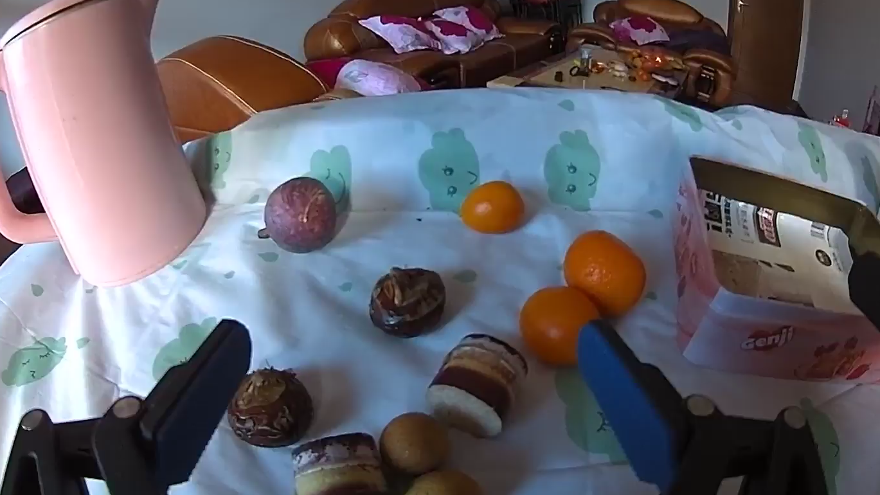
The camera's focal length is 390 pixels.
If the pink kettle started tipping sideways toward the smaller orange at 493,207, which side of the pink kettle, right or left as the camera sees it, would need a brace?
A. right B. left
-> A
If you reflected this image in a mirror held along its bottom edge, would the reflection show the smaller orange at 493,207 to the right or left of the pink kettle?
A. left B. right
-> B
